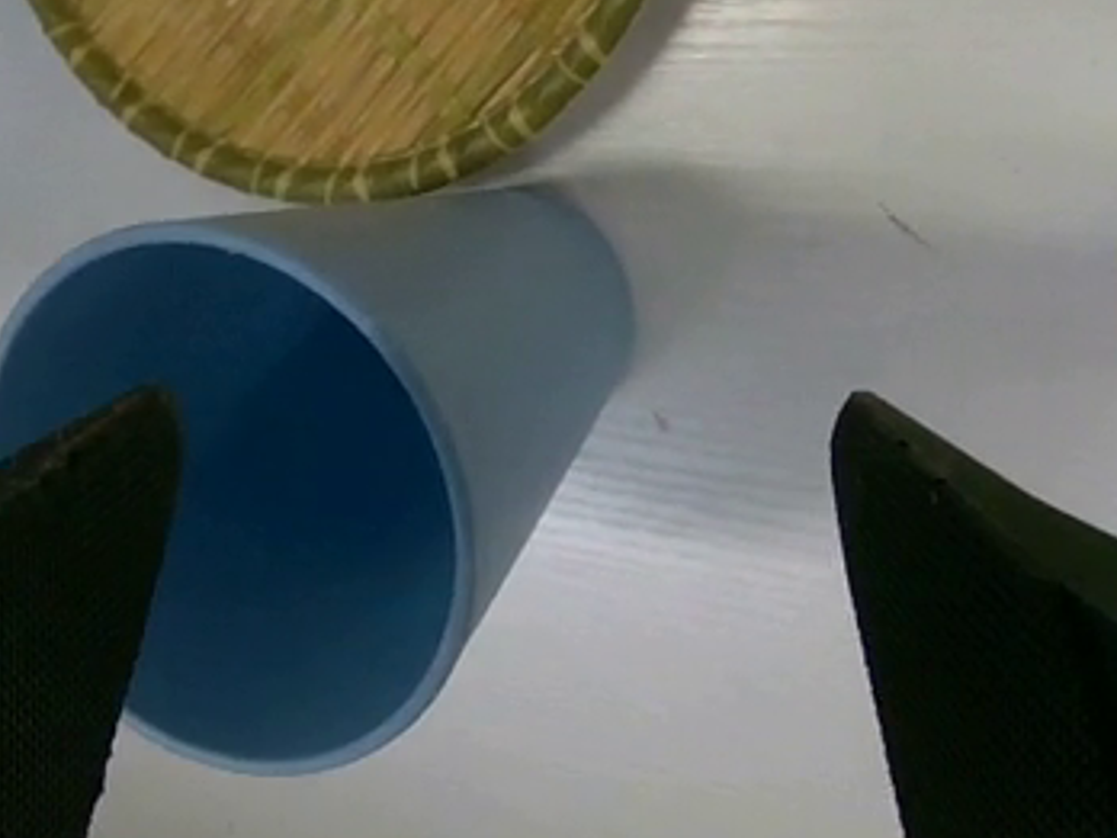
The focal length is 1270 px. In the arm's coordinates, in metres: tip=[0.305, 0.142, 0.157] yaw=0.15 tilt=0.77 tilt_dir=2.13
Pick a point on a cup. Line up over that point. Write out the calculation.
Cup: pixel (316, 460)
Spot straight below the gripper: (761, 234)
Error right in the image ~ -0.079 m
Error up in the image ~ -0.043 m
Image right, in the arm's axes = (cos(yaw), sin(yaw)) = (cos(0.15), sin(0.15)) = (0.989, 0.149)
Image up, in the arm's axes = (-sin(yaw), cos(yaw)) = (-0.149, 0.989)
Move = error right * image right + error up * image up = -0.079 * (0.989, 0.149) + (-0.043) * (-0.149, 0.989) = (-0.072, -0.054) m
Goal = tip + move = (0.305, 0.142) + (-0.072, -0.054) = (0.233, 0.088) m
Length of the move = sqrt((-0.072)**2 + (-0.054)**2) = 0.090 m
Lined up before moving (within 0.02 m)? 0.090 >= 0.02, so no
